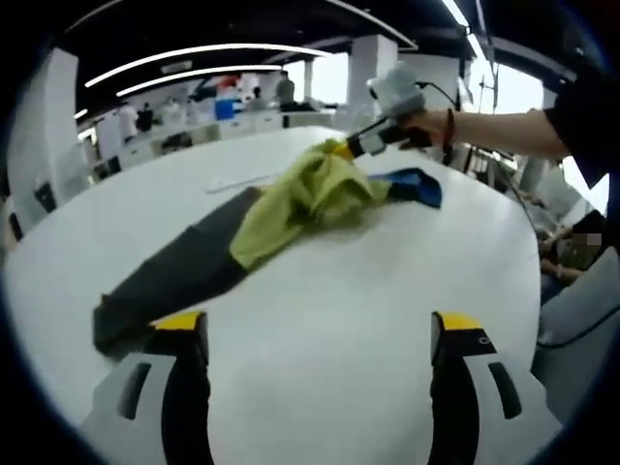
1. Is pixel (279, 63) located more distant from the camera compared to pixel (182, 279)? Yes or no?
Yes.
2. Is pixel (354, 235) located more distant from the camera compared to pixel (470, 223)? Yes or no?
No.
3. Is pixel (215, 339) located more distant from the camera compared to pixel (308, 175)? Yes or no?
No.
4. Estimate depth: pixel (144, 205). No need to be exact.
Approximately 325 mm.
